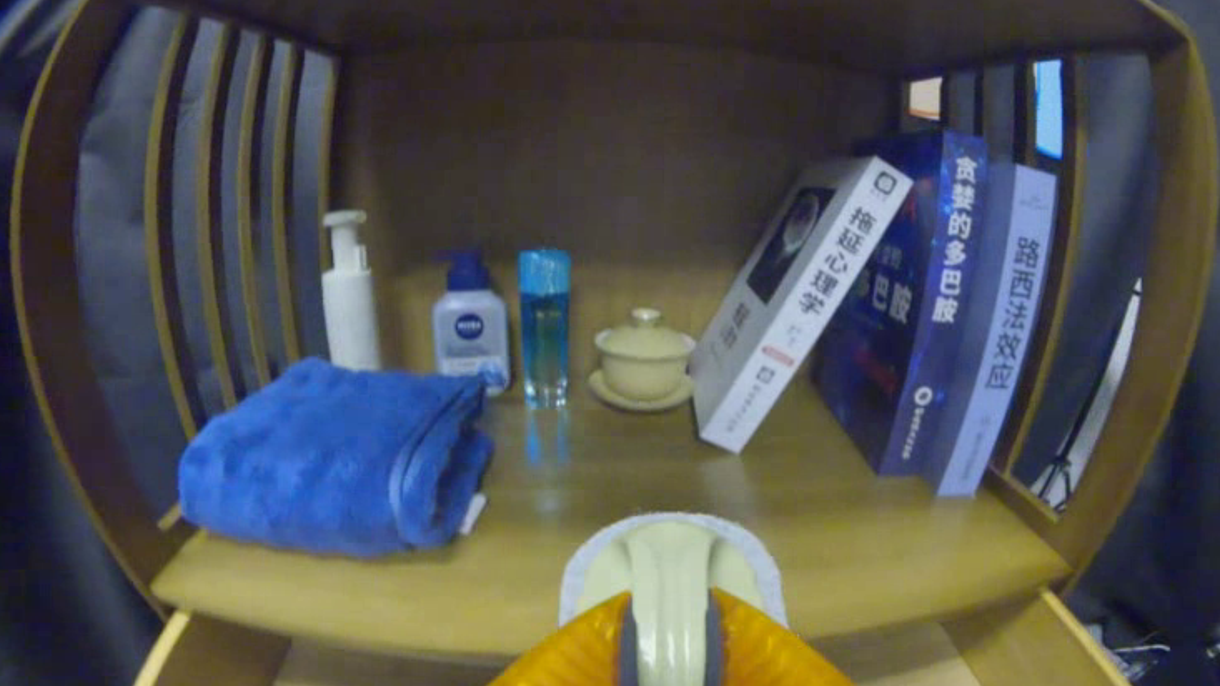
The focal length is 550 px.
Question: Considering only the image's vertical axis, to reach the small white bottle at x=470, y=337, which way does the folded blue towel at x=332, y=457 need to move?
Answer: up

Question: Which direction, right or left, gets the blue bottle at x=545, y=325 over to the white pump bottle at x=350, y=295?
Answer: left

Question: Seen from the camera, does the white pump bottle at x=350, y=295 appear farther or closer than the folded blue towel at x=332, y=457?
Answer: farther

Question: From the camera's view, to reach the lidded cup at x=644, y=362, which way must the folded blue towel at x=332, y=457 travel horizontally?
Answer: right

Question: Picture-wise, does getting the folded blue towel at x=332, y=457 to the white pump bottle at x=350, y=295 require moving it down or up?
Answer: up

